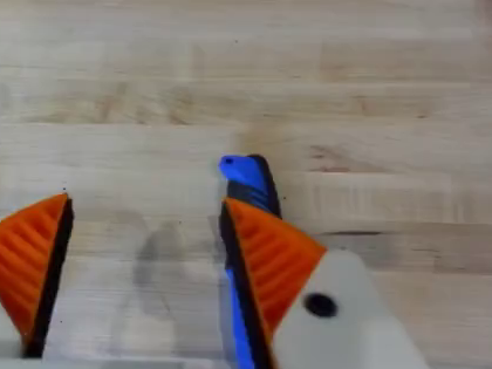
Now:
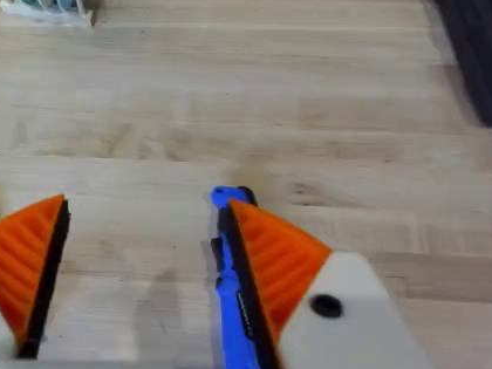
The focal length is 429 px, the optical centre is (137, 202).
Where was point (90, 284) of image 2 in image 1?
[89, 265]
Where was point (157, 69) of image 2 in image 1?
[155, 14]
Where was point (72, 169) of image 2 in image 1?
[63, 137]
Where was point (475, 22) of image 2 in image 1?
out of view
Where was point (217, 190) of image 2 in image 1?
[226, 159]
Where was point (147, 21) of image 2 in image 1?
out of view
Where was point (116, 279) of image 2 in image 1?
[117, 259]
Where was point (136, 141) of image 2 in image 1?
[133, 102]
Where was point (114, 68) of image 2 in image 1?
[105, 15]
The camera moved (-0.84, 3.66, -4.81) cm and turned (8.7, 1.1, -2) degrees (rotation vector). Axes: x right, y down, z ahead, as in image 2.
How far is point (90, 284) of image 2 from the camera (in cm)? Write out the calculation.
Match in image 1: (89, 265)
Lens distortion: small
Without the rotation = (89, 265) rotated by (-8.7, -1.1, 2) degrees = (75, 332)
Disparity in y = 332 − 284 = 48 px
Pixels from centre = 332 − 202 = 130 px
Depth = (focal length × move down − pixels from centre × move ahead) ÷ disparity = (429 × 3.66 − 130 × (-4.81)) ÷ 48 = (1570.14 − (-625.3)) ÷ 48 = 2195.44 ÷ 48 = 45.7 cm
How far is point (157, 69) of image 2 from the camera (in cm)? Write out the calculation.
Match in image 1: (155, 14)
Lens distortion: small
Without the rotation = (155, 14) rotated by (-8.7, -1.1, 2) degrees = (151, 88)
Disparity in y = 88 − 69 = 19 px
Pixels from centre = 88 − 202 = -114 px
Depth = (focal length × move down − pixels from centre × move ahead) ÷ disparity = (429 × 3.66 − (-114) × (-4.81)) ÷ 19 = (1570.14 − 548.34) ÷ 19 = 1021.8 ÷ 19 = 53.8 cm
